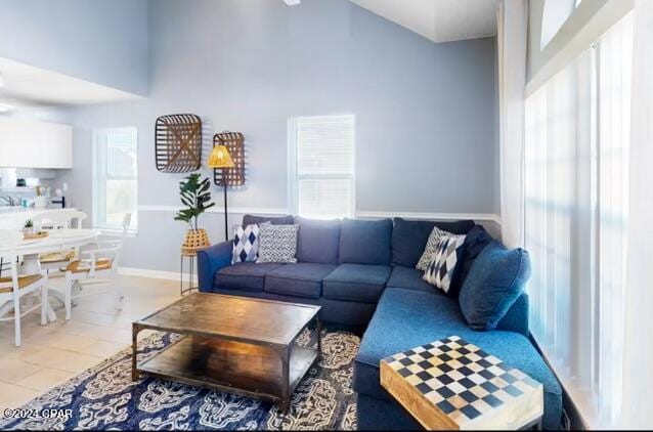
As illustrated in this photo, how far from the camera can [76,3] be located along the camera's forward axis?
3.76 metres

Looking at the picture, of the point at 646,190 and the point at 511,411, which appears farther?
the point at 646,190

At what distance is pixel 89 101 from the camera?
4.79 m

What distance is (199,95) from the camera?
4352mm

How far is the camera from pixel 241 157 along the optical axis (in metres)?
4.12

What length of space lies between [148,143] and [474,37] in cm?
410

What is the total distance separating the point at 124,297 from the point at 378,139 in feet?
10.8

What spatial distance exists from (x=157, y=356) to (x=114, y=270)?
174 centimetres

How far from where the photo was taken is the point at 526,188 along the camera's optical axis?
2.27m

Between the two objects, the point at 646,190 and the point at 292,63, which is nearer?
the point at 646,190

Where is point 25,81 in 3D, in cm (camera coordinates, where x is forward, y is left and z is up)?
(390, 343, 153)

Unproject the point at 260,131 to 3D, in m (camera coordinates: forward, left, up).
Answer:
(4.10, 0.79, 1.01)

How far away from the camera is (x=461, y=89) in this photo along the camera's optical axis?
3381mm

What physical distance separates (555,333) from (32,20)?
502 centimetres

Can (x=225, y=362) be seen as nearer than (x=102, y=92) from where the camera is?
Yes

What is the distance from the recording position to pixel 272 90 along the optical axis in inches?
158

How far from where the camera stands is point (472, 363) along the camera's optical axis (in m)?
0.77

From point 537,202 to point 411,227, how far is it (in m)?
1.32

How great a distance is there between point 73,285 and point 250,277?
221 cm

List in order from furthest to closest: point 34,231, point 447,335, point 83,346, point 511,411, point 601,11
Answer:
point 34,231 > point 83,346 > point 447,335 > point 601,11 > point 511,411

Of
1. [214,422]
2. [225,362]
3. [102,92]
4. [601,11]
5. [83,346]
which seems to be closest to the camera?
[214,422]

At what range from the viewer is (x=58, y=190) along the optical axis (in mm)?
5160

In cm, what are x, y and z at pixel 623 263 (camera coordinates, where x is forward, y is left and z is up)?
(110, -96, -15)
